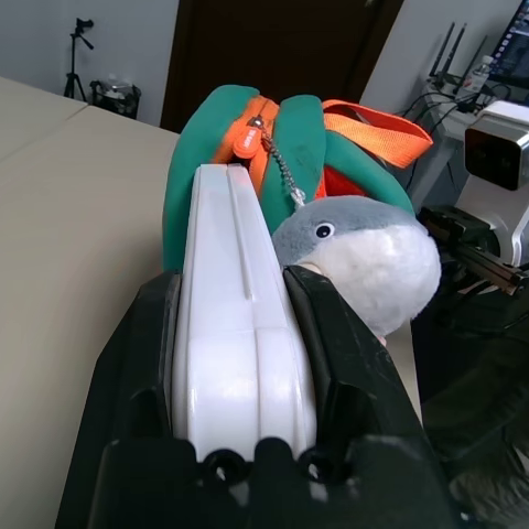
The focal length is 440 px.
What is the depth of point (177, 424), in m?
0.080
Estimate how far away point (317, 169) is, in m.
0.229
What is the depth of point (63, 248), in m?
0.495
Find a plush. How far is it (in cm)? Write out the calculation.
Location: (370, 247)
Opposite edges: (302, 207), (428, 300)
Span in pixels = √((428 − 302)² + (300 − 207)²) = 157 px
Actual span ≈ 6.6 cm
Distance from the camera = focal length × actual span ÷ span in pixels = 440 × 6.6 ÷ 157 = 18.5 cm
